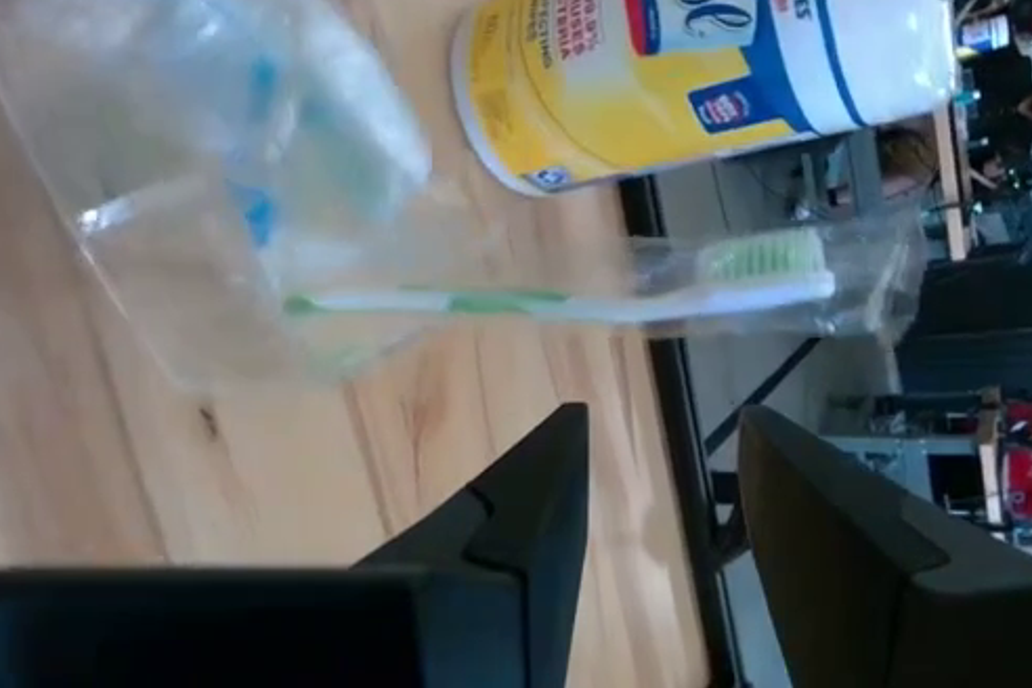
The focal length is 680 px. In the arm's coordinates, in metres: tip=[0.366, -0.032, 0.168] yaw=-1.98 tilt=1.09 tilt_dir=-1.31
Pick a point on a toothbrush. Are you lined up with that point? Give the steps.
Toothbrush: at (760, 271)
Where the gripper would land if it went straight down: (142, 446)
Error right in the picture ≈ 0.046 m
Error up in the picture ≈ 0.037 m
Picture right, in the arm's axes = (cos(yaw), sin(yaw)) = (cos(-1.98), sin(-1.98)) = (-0.398, -0.917)
Picture up, in the arm's axes = (-sin(yaw), cos(yaw)) = (0.917, -0.398)
Move = error right × picture right + error up × picture up = 0.046 × (-0.398, -0.917) + 0.037 × (0.917, -0.398) = (0.016, -0.057) m
New position = tip + move = (0.366, -0.032) + (0.016, -0.057) = (0.382, -0.089) m
Length of the move = √(0.016² + (-0.057)²) = 0.059 m
Lined up (within 0.02 m)? 0.059 ≥ 0.02, so no
